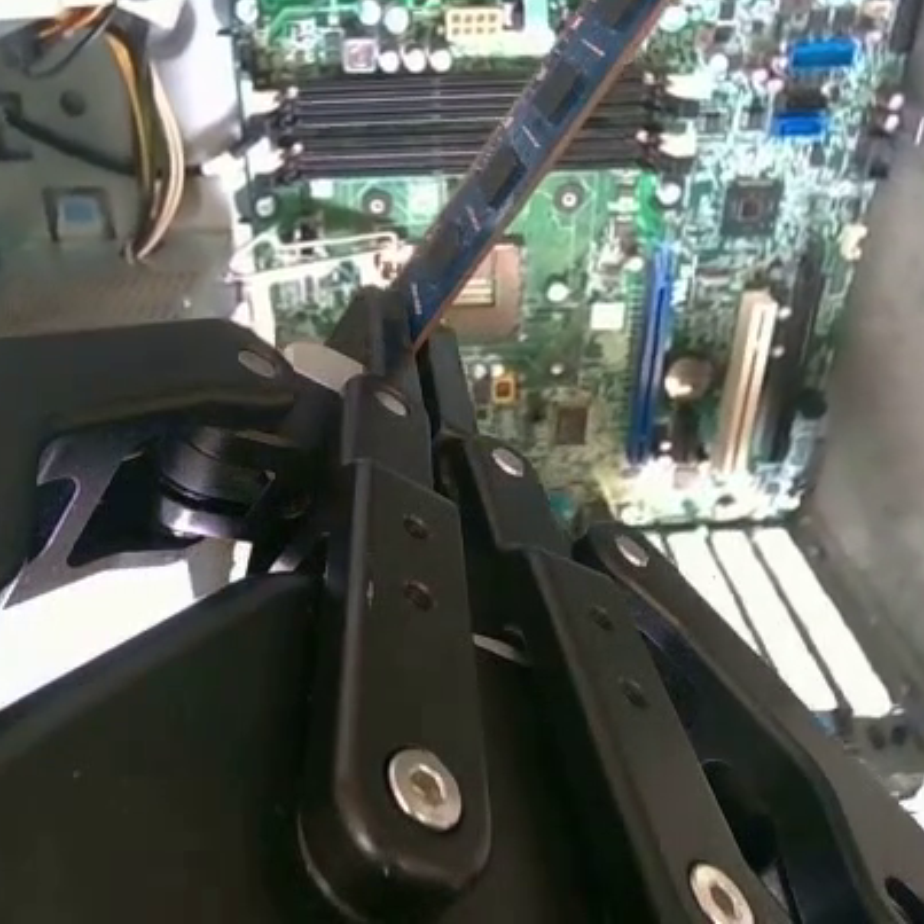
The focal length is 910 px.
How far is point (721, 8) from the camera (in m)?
0.317
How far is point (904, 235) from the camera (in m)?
0.338
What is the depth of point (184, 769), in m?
0.064
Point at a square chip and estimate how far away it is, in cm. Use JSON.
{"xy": [750, 200], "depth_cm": 35.0}
